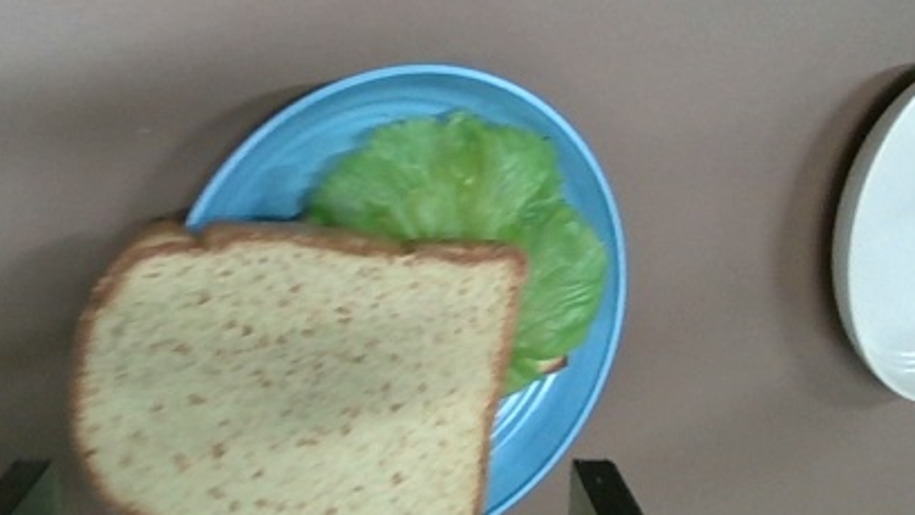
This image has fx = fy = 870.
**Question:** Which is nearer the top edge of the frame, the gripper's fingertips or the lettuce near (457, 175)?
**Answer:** The lettuce near (457, 175) is closer to the top edge than the gripper's fingertips.

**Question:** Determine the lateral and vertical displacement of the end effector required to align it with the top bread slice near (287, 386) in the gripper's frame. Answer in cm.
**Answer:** The sideways and vertical offset from the gripper's axis to the top bread slice near (287, 386) is 1.9 cm left and 3.0 cm down.

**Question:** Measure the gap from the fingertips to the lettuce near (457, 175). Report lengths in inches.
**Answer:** The gap between the jaw tips and the lettuce near (457, 175) is about 7.3 in.

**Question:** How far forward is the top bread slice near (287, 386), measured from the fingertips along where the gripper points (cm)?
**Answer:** The approach-axis offset between the TCP and the top bread slice near (287, 386) is 13.0 cm.

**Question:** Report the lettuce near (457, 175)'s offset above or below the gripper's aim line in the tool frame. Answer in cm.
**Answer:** The gripper's vertical error to the lettuce near (457, 175), expressed in its own frame, is 3.7 cm up.

